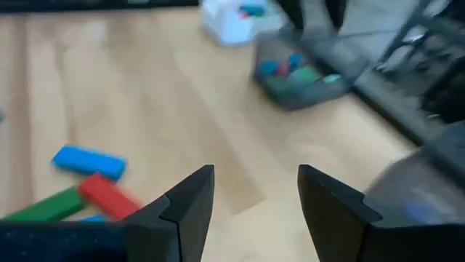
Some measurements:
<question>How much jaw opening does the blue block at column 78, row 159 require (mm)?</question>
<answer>Measured across, the blue block at column 78, row 159 comes to 30 mm.</answer>
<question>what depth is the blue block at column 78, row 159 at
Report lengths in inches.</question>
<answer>The blue block at column 78, row 159 sits 10.9 in from the camera.</answer>
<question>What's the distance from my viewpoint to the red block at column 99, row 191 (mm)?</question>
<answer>The range from the camera to the red block at column 99, row 191 is 256 mm.</answer>
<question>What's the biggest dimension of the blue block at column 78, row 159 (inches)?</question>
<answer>Tip to tip, the blue block at column 78, row 159 measures about 3.2 in.</answer>
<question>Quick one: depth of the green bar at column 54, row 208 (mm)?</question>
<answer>The estimated depth of the green bar at column 54, row 208 from the camera is 237 mm.</answer>
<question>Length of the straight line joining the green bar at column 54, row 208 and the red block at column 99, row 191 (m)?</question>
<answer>The distance of the green bar at column 54, row 208 from the red block at column 99, row 191 is about 0.042 m.</answer>
